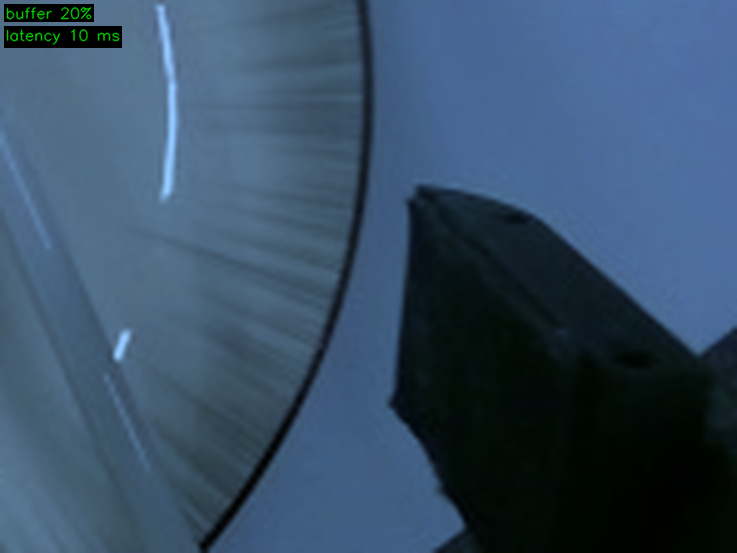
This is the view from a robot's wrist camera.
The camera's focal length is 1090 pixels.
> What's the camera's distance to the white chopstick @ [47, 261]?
Approximately 14.9 cm.
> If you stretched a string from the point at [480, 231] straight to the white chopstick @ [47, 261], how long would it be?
Straight line: 7.6 cm.
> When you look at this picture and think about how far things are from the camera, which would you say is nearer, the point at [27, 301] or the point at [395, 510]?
The point at [27, 301] is nearer the lens.
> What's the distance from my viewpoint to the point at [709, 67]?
Around 19.4 cm.
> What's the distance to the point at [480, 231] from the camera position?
I'd say 9.5 cm.
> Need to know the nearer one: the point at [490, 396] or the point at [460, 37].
Going with the point at [490, 396].
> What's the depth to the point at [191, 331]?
The camera is 15.4 cm from the point at [191, 331].
